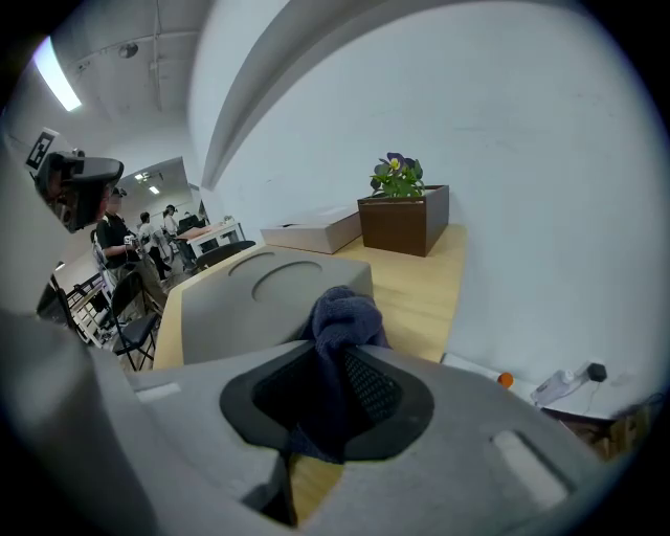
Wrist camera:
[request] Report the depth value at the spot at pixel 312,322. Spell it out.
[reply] eleven centimetres
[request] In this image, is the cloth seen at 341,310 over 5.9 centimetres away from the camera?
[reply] yes
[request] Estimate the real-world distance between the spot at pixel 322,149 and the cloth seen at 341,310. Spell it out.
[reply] fifty-eight centimetres
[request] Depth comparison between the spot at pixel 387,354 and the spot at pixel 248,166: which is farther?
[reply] the spot at pixel 248,166
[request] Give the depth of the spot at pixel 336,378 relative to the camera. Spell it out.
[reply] nine centimetres
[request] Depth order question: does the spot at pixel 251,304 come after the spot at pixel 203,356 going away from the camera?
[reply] yes
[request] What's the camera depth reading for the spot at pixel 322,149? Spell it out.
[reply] forty-eight centimetres
